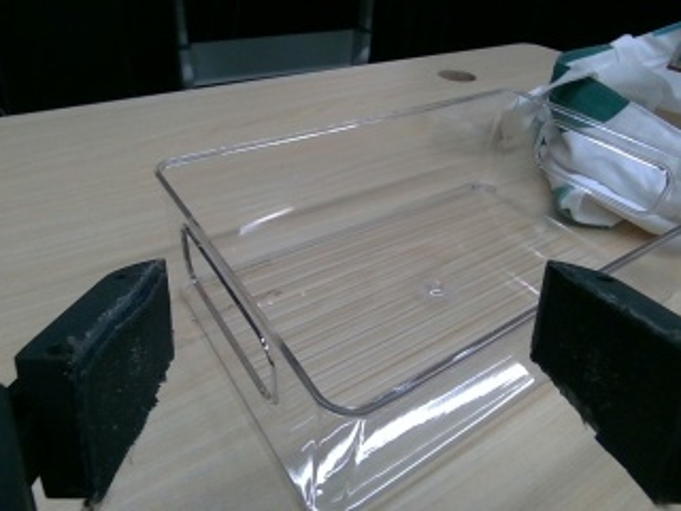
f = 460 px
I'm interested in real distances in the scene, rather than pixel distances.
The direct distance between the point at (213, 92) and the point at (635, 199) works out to 41.0 cm.
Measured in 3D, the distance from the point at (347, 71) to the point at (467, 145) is 28.9 cm.
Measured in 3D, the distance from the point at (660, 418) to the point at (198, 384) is 19.2 cm.
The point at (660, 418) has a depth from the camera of 7.2 cm.
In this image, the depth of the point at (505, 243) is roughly 32.7 cm.
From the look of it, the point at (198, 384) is 21.9 cm from the camera.
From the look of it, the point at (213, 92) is 50.3 cm from the camera.
